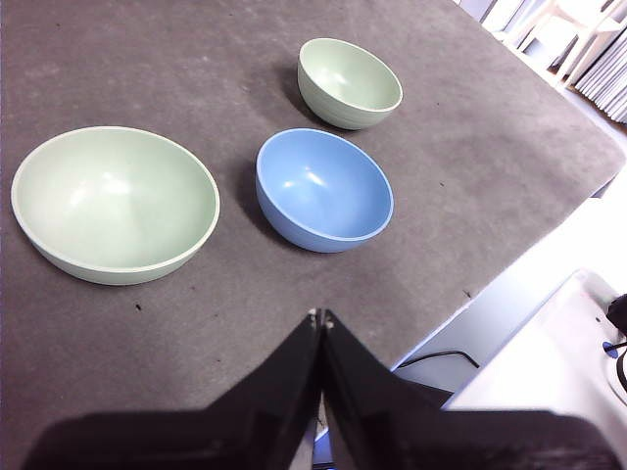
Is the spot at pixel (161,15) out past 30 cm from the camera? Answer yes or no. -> yes
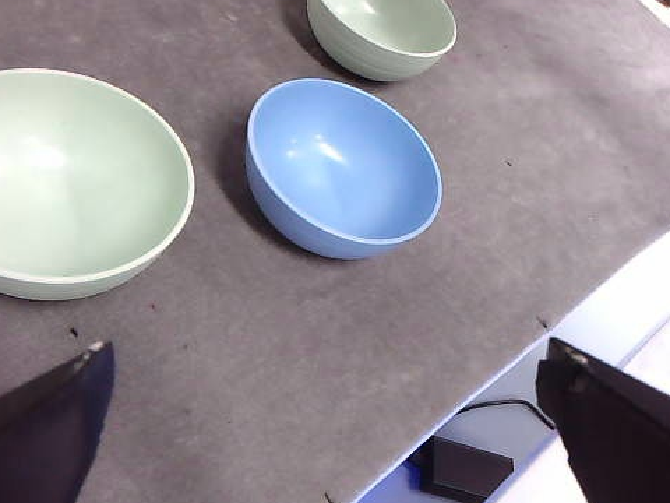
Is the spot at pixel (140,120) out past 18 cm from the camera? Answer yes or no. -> yes
